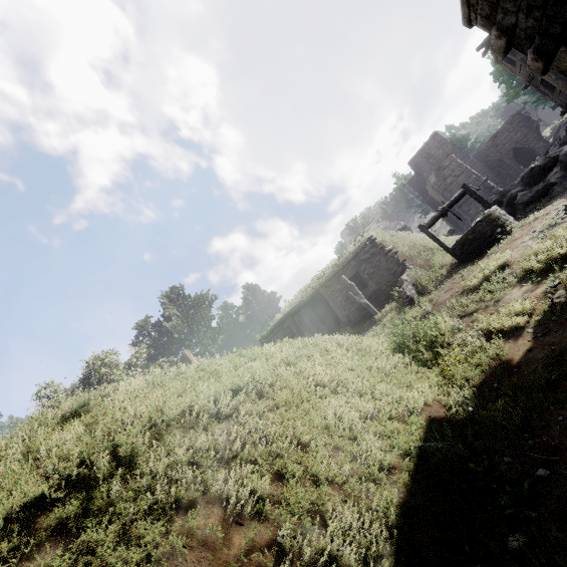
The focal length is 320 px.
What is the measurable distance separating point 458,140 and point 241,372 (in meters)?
45.9

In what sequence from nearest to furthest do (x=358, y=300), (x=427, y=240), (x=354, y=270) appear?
(x=358, y=300), (x=354, y=270), (x=427, y=240)

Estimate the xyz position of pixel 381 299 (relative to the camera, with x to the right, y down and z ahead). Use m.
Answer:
(4.28, 0.68, 13.87)

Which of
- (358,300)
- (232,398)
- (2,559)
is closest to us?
(2,559)

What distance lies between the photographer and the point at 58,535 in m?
2.52

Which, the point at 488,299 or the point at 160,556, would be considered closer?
the point at 160,556

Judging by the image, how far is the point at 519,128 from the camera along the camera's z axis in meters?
29.9

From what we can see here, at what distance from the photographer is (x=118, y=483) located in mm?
2726

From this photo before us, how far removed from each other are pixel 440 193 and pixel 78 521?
98.6 ft

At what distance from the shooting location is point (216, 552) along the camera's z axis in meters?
2.56

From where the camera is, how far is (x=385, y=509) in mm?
2877

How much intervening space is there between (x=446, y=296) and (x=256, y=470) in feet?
23.7

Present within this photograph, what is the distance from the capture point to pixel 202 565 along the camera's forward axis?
2483 millimetres

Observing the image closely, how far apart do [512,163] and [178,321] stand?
36.5m

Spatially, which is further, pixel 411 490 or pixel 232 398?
pixel 232 398

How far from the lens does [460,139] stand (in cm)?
3915

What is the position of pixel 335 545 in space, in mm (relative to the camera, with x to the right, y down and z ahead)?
(409, 2028, 2572)

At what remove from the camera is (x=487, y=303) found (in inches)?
245

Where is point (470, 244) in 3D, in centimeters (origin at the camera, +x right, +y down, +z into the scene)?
(585, -123, 985)

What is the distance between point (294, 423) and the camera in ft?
12.6

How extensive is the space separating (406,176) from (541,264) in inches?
2024

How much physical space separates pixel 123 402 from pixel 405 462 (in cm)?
321

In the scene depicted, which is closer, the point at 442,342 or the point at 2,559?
the point at 2,559
